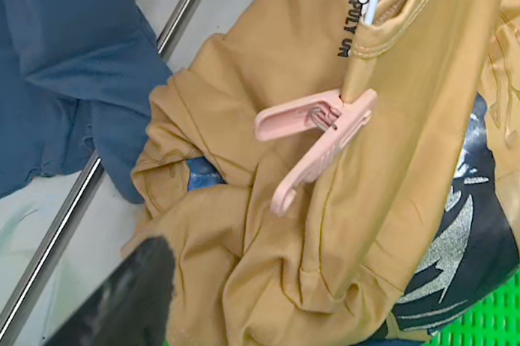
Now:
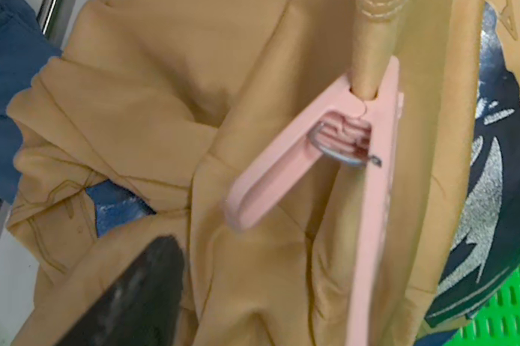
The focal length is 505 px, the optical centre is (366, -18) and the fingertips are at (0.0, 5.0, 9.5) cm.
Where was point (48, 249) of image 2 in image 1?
[153, 195]
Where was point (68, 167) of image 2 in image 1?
[179, 141]
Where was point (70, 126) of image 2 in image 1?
[187, 114]
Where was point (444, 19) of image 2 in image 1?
[431, 89]
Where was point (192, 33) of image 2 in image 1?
[274, 71]
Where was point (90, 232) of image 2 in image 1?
[183, 189]
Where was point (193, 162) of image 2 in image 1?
[259, 155]
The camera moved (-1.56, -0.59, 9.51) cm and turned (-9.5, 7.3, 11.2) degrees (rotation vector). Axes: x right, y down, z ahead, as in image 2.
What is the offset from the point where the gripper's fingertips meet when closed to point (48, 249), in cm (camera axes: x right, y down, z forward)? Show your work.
In image 1: (153, 195)
Lens distortion: small
Without the rotation = (153, 195) rotated by (9.5, -7.3, -11.2) degrees = (127, 154)
Disparity in y = 154 − 249 = -95 px
Pixels from centre = 154 − (-18) = 172 px
Depth = (focal length × move down − pixels from centre × move ahead) / disparity = (505 × (-0.59) − 172 × 9.51) / (-95) = (-297.95 − 1635.72) / (-95) = -1933.67 / (-95) = 20.4 cm
Right of the camera ≈ -12.8 cm
Down from the camera ≈ 10.2 cm
Offset = (right, down, depth) − fingertips = (-12.8, 10.2, 20.4) − (0.0, 5.0, 9.5) = (-12.8, 5.2, 10.9) cm
Between the fingers? no
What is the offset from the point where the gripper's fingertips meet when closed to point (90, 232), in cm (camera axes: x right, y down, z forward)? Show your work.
In image 1: (183, 189)
Lens distortion: small
Without the rotation = (183, 189) rotated by (9.5, -7.3, -11.2) degrees = (156, 141)
Disparity in y = 141 − 232 = -91 px
Pixels from centre = 141 − (-18) = 159 px
Depth = (focal length × move down − pixels from centre × move ahead) / disparity = (505 × (-0.59) − 159 × 9.51) / (-91) = (-297.95 − 1512.09) / (-91) = -1810.04 / (-91) = 19.9 cm
Right of the camera ≈ -10.9 cm
Down from the camera ≈ 9.3 cm
Offset = (right, down, depth) − fingertips = (-10.9, 9.3, 19.9) − (0.0, 5.0, 9.5) = (-10.9, 4.3, 10.4) cm
Between the fingers? no
